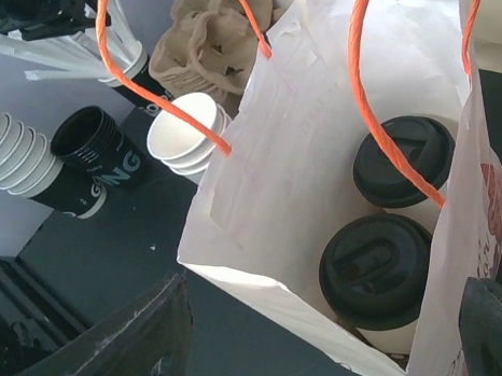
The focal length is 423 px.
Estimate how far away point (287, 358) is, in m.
0.418
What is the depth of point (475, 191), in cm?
20.1
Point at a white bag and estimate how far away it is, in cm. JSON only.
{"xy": [295, 142], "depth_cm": 30.0}
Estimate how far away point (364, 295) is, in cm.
28.0
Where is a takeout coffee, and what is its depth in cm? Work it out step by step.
Pixel: (375, 271)
Edges: (360, 331), (386, 214)
Size in the image = √((386 - 360)² + (331 - 214)²) = 120 px
Real size ≈ 8.5 cm
Depth = focal length · real size / size in the image = 423 · 8.5 / 120 = 30.0 cm
